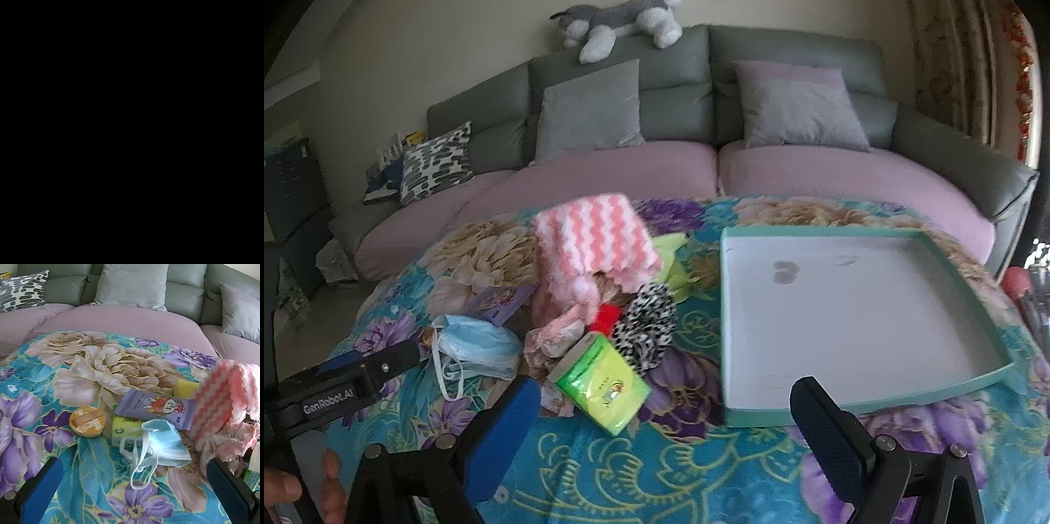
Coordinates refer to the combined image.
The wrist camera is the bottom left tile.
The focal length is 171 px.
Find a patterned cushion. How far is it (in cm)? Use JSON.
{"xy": [21, 290], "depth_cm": 71.9}
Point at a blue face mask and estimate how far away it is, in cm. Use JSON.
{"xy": [163, 442], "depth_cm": 19.2}
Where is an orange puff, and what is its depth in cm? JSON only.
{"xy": [87, 418], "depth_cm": 22.9}
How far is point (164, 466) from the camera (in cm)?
20.9
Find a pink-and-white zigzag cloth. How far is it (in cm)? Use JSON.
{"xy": [229, 400], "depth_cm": 20.3}
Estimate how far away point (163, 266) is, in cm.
74.9
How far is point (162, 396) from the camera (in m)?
0.248
